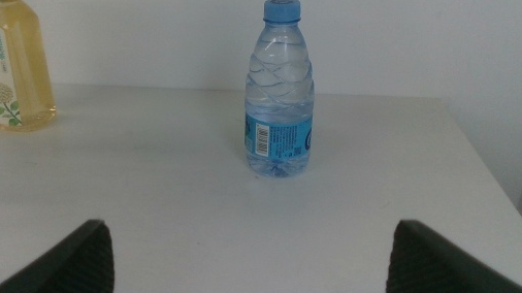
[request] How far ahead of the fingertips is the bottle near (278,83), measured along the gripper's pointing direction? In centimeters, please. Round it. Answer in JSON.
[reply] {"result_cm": 30}
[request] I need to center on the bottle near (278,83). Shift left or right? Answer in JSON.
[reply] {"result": "right"}
